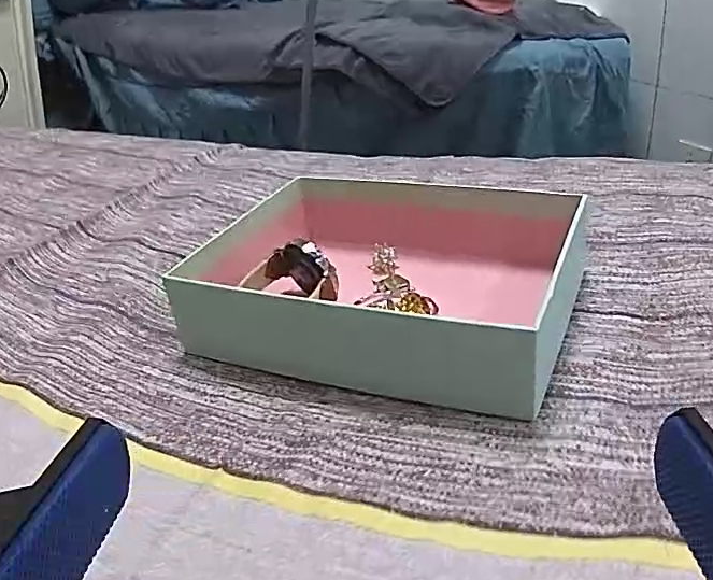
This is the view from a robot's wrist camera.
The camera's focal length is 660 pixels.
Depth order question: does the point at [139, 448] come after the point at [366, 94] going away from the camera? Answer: Nope.
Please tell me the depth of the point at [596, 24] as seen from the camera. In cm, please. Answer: 117.1 centimetres.
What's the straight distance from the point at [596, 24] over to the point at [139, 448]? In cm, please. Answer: 121.0 centimetres.
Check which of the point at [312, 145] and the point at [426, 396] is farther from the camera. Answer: The point at [312, 145].
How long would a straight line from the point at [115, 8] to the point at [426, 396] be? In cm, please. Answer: 194.1 centimetres.
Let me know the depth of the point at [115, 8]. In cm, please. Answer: 182.0 centimetres.
